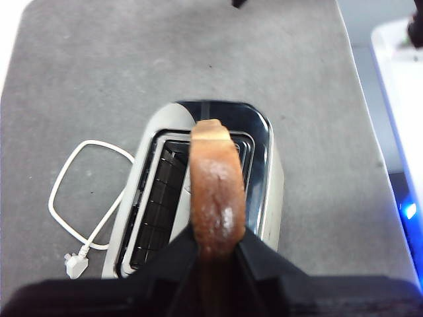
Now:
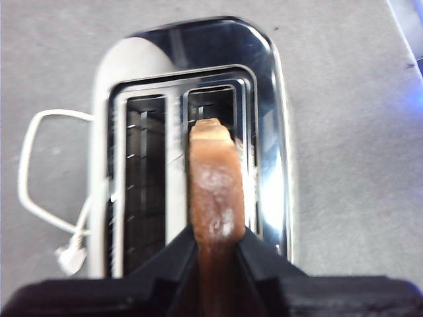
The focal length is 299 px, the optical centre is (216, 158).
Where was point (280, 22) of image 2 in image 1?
[286, 114]
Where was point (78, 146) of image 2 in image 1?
[108, 173]
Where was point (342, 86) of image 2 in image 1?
[326, 169]
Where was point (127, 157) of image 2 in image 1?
[155, 179]
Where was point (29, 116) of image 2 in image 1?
[75, 142]
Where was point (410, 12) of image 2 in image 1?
[385, 125]
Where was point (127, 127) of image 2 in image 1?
[160, 158]
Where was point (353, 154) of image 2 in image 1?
[326, 224]
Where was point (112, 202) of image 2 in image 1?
[136, 209]
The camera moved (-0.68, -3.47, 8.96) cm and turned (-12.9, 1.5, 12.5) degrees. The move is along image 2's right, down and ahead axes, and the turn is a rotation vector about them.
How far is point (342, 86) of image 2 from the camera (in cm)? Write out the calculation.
Same point in image 1: (326, 169)
Lens distortion: small
With the camera's turn undone = (326, 169) rotated by (12.9, -1.5, -12.5) degrees = (312, 78)
Shift in x = 312 - 342 = -30 px
Pixels from centre = 312 - 216 = 96 px
Depth = (focal length * move right - pixels from centre * move ahead) / shift = (299 * (-0.68) - 96 * 8.96) / (-30) = (-203.32 - 860.16) / (-30) = -1063.48 / (-30) = 35.4 cm
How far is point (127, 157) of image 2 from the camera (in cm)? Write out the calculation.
Same point in image 1: (155, 179)
Lens distortion: small
With the camera's turn undone = (155, 179) rotated by (12.9, -1.5, -12.5) degrees = (145, 126)
Shift in y = 126 - 157 = -31 px
Pixels from centre = 126 - 158 = -32 px
Depth = (focal length * move down - pixels from centre * move ahead) / shift = (299 * (-3.47) - (-32) * 8.96) / (-31) = (-1037.53 - (-286.72)) / (-31) = -750.81 / (-31) = 24.2 cm
